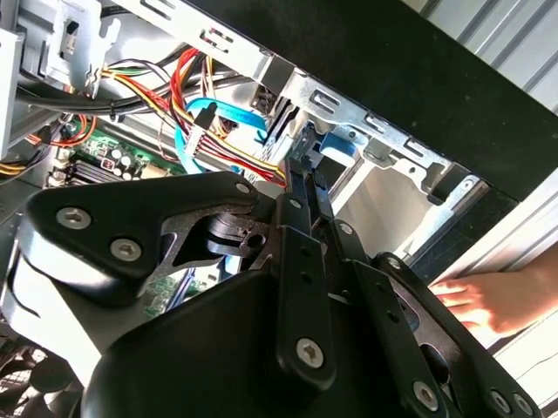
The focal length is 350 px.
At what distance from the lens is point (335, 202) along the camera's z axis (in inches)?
7.03

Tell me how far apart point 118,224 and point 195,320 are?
0.03 metres

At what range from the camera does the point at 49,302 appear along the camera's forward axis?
0.226 ft

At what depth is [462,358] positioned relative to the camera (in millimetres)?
90

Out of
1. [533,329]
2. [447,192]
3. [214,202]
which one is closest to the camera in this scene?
[214,202]

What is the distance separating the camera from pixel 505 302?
15.74 inches

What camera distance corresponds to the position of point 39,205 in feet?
0.23

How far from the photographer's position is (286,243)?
94mm

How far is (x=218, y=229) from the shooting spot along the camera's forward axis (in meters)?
0.11

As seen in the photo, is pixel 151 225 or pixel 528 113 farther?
pixel 528 113

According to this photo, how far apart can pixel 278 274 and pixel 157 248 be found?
28mm

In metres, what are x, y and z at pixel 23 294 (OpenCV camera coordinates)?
(-0.056, 0.019, 0.074)

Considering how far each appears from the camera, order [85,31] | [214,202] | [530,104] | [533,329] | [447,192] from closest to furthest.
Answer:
1. [214,202]
2. [530,104]
3. [447,192]
4. [85,31]
5. [533,329]

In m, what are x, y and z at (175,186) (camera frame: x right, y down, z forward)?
(-0.029, -0.006, 0.096)

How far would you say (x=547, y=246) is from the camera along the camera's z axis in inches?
15.84

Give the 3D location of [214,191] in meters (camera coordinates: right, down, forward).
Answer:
(-0.019, -0.005, 0.104)

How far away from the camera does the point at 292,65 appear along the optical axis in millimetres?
129

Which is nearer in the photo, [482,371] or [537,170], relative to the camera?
[482,371]

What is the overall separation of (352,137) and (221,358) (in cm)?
11.8

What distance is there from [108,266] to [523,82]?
0.36 meters

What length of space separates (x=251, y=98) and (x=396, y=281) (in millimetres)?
225
